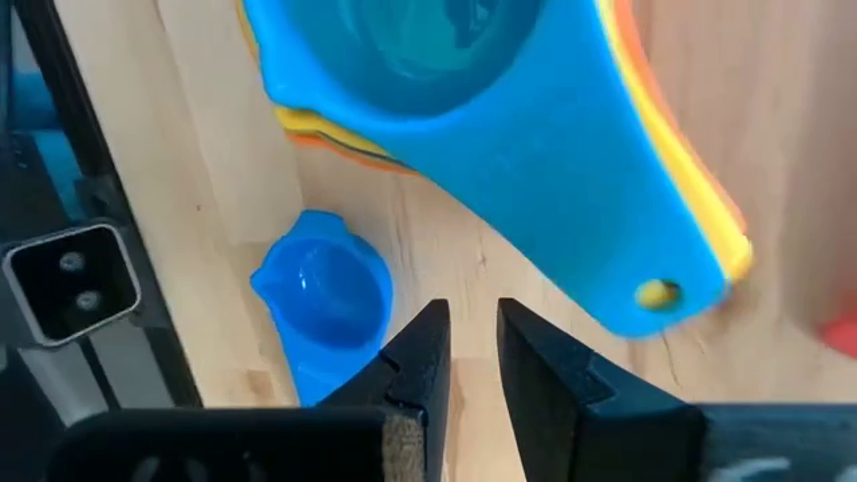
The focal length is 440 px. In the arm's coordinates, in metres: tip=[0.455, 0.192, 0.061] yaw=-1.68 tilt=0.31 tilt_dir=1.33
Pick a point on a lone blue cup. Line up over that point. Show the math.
Lone blue cup: pixel (323, 295)
Going straight down, the gripper lands at: (515, 243)
Offset right in the picture ≈ -0.078 m
Offset up in the picture ≈ -0.027 m
Picture right, in the arm's axes = (cos(yaw), sin(yaw)) = (cos(-1.68), sin(-1.68)) = (-0.109, -0.994)
Picture up, in the arm's axes = (-sin(yaw), cos(yaw)) = (0.994, -0.109)
Move = offset right * picture right + offset up * picture up = -0.078 * (-0.109, -0.994) + (-0.027) * (0.994, -0.109) = (-0.018, 0.080) m
New position = tip + move = (0.455, 0.192) + (-0.018, 0.080) = (0.437, 0.272) m
Distance to move = sqrt((-0.018)^2 + 0.080^2) = 0.082 m
Lined up before the move (within 0.02 m)? 0.082 >= 0.02, so no
